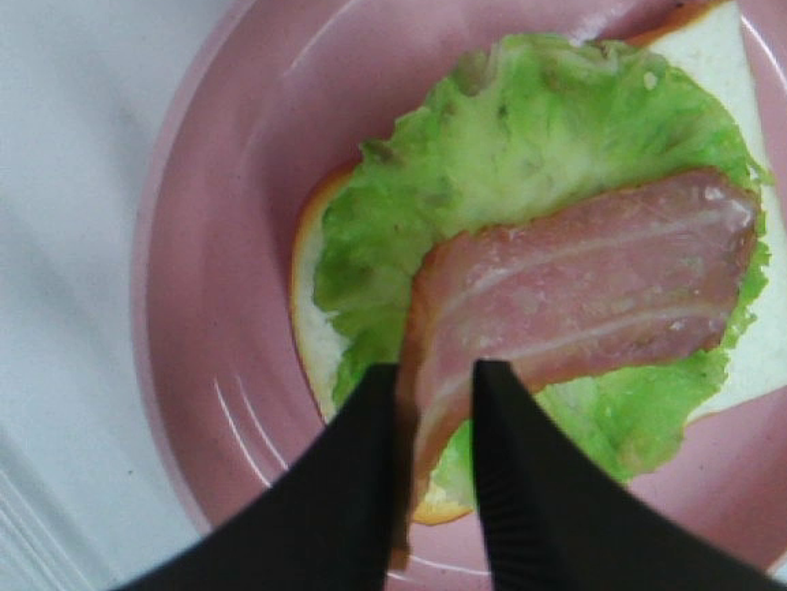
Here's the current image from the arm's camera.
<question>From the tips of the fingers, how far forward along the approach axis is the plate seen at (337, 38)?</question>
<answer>~65 millimeters</answer>
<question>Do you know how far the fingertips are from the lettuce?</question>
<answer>~70 millimeters</answer>
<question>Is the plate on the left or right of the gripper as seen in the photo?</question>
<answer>left</answer>
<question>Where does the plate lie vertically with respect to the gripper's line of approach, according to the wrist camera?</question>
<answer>59 millimeters up</answer>
